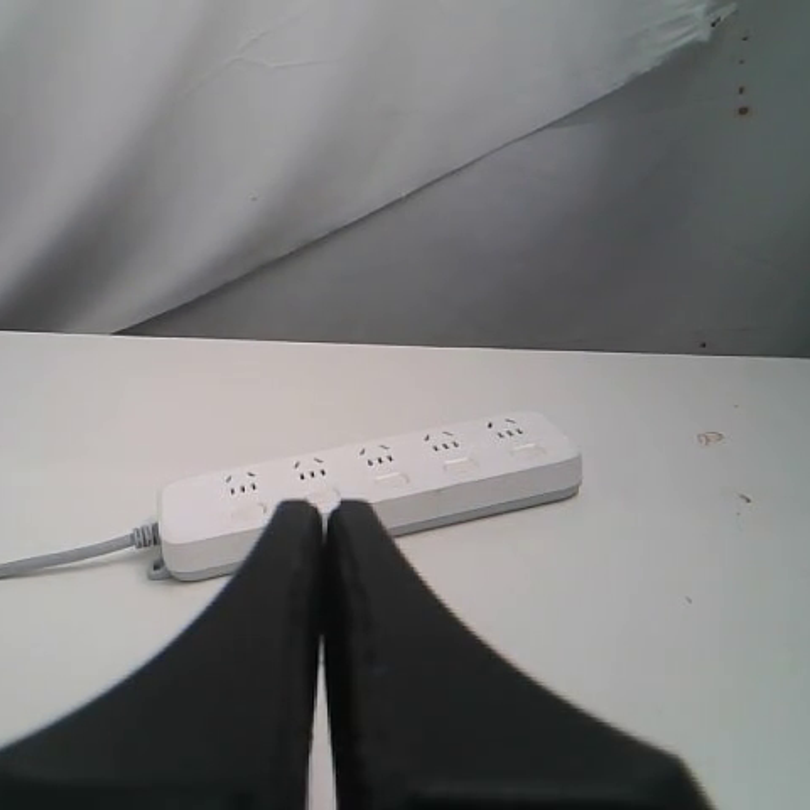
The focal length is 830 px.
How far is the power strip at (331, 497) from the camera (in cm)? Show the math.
True span ~ 23.7 cm
Opposite edges: (161, 535), (573, 445)
Span in pixels = sqrt((573 - 161)**2 + (535 - 445)**2) = 422 px
Depth = focal length * true span / span in pixels = 830 * 23.7 / 422 = 46.6 cm
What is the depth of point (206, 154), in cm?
88.1
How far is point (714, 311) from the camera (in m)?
0.85
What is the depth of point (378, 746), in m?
0.06
